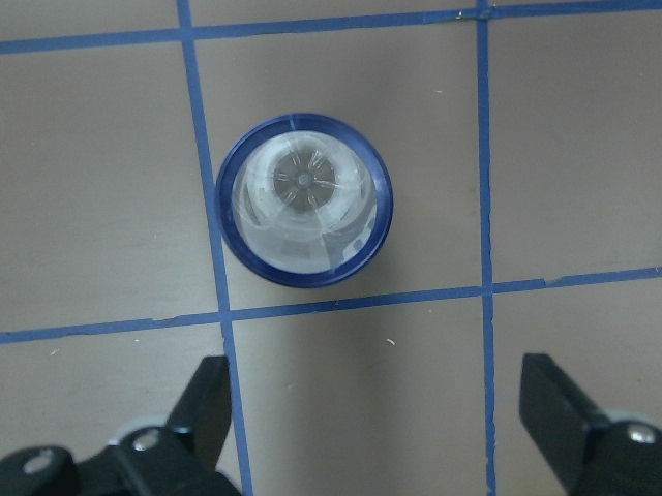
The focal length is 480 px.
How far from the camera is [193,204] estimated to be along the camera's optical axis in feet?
1.355

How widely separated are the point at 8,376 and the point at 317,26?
0.405 m

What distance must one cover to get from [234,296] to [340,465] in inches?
7.71

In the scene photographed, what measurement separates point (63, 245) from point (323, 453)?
30.0cm

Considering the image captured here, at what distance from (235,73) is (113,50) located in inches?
3.85

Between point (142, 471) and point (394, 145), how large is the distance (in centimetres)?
36.2

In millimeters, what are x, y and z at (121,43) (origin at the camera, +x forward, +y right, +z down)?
(387, -175, -162)

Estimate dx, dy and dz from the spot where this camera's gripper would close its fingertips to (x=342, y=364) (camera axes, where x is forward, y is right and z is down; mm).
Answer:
(289, -8, 71)

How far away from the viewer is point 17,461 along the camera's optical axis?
0.300 ft

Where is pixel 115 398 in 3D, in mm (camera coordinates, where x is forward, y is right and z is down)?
(438, -203, 138)

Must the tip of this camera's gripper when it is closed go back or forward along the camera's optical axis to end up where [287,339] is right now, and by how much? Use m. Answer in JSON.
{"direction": "forward", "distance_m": 0.281}

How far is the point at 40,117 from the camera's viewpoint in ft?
1.285

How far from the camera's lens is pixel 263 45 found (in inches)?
15.55

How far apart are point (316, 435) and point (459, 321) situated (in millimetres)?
173

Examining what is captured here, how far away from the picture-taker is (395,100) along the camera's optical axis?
0.411 metres

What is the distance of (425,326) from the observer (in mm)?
447

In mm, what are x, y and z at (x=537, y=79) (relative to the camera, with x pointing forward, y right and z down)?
(416, 170, -144)

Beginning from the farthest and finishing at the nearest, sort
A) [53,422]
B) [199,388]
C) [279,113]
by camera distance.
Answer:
[53,422], [279,113], [199,388]

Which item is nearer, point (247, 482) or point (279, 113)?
point (279, 113)

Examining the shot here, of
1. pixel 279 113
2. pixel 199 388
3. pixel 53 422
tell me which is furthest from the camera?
pixel 53 422

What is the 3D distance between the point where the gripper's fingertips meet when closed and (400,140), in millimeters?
291

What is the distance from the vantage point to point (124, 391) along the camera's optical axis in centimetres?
43.7

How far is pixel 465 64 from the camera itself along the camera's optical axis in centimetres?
40.9

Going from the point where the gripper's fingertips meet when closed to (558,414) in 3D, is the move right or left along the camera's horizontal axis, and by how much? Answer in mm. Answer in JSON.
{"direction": "right", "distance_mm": 42}

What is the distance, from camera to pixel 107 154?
15.78 inches

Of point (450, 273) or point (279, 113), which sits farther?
point (450, 273)
